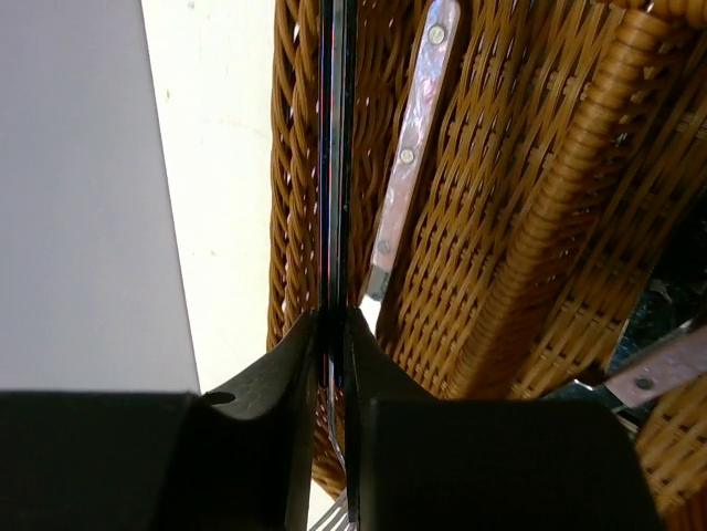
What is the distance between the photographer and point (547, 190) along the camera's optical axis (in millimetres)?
109

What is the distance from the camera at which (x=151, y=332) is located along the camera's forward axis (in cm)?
46.2

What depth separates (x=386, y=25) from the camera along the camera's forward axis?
164mm

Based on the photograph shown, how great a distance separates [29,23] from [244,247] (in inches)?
7.73

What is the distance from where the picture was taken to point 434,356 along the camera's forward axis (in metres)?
0.234

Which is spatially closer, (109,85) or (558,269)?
(558,269)

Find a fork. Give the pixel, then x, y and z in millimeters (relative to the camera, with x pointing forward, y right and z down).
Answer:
(334, 166), at (111, -5, -27)

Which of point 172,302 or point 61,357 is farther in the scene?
point 172,302

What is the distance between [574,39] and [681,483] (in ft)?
0.485

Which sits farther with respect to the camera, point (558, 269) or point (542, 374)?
point (542, 374)

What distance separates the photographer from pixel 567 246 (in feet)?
0.452

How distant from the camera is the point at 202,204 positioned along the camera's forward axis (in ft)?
1.199

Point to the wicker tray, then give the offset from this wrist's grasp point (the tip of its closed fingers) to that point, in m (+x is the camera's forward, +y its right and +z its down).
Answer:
(497,221), offset (0.032, 0.067, -0.038)

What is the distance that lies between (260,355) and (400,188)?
119 mm

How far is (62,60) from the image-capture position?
0.963ft

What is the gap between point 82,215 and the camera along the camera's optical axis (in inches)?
13.84

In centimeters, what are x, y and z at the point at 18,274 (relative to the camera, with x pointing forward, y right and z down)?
(33.7, -26.5, 0.2)

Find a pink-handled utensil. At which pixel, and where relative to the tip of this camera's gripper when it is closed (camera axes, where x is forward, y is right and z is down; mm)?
(411,145), offset (35, 31, -70)

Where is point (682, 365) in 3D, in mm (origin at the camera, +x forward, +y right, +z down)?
(141, 108, 31)

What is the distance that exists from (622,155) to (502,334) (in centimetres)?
6.5
